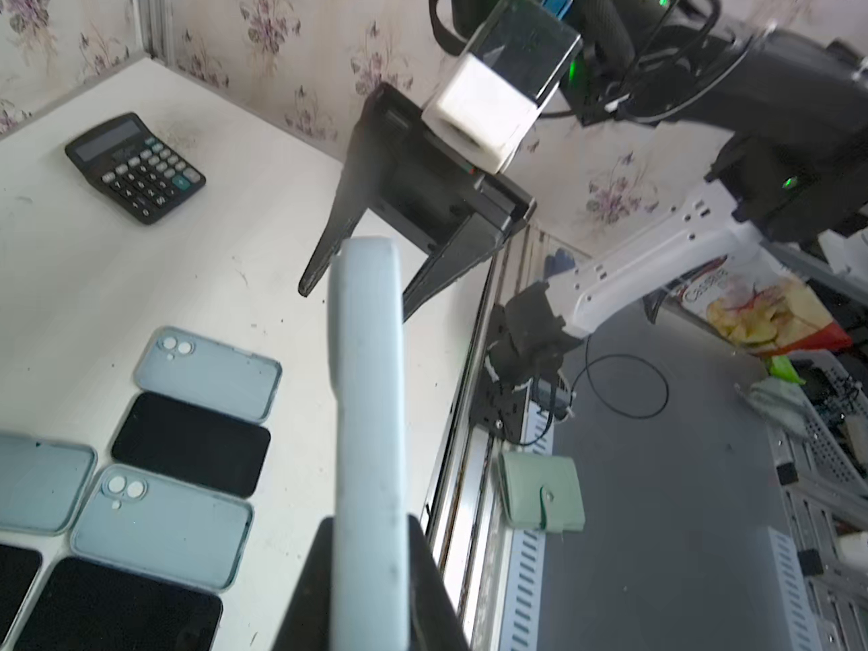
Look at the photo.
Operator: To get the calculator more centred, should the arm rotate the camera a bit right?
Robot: No
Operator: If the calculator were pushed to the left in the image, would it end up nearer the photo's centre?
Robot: No
